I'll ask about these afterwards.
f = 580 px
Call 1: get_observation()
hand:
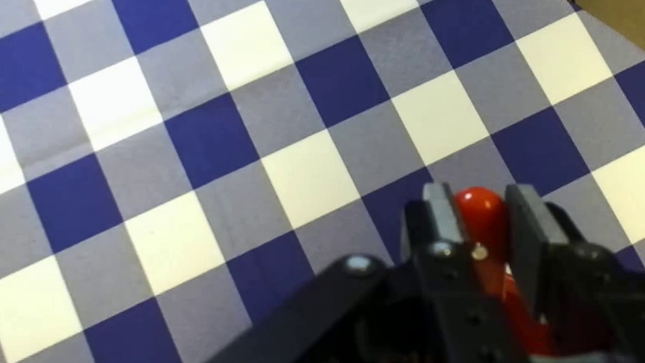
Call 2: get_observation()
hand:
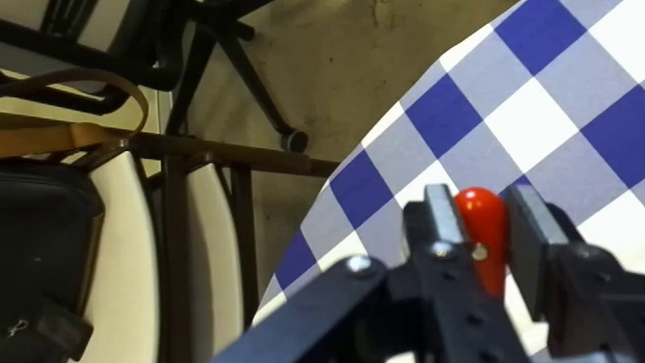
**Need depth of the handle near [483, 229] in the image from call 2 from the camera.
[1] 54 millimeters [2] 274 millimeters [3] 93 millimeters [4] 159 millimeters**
4

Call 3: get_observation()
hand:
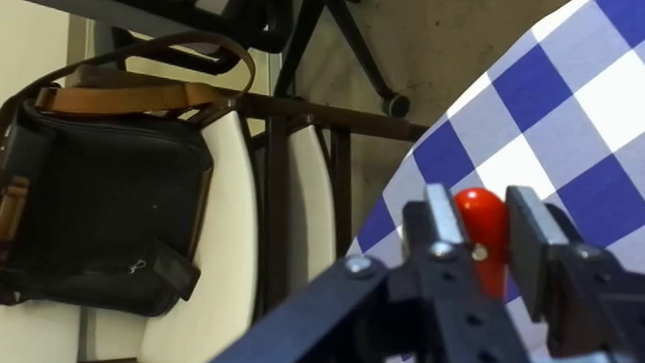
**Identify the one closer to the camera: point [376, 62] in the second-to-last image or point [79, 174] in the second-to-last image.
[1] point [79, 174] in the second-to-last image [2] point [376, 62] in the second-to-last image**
1

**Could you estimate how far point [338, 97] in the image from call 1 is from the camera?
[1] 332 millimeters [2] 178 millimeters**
1

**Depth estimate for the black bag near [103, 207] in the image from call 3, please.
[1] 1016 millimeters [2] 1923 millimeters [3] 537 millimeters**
1

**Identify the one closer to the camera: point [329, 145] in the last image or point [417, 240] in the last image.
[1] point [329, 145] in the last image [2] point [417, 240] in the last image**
2

